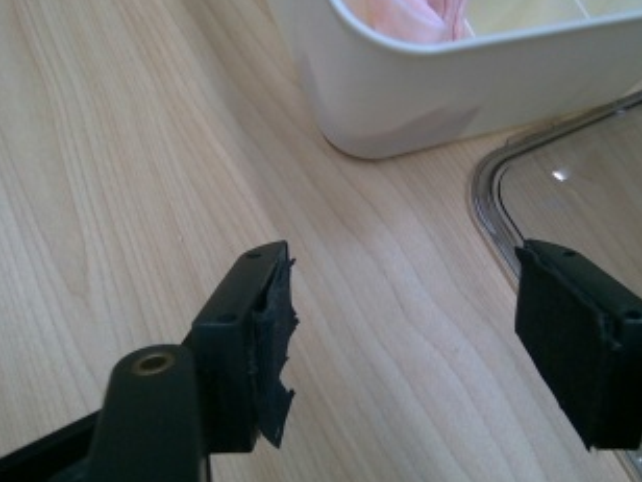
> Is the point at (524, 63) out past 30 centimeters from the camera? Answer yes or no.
No.
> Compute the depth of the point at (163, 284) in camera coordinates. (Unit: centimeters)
17.9 centimeters.
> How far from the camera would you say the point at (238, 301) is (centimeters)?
7.7 centimeters.
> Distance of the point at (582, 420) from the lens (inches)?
2.8 inches.
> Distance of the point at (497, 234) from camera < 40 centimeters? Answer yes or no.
Yes.
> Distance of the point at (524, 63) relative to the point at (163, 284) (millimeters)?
159 millimeters.
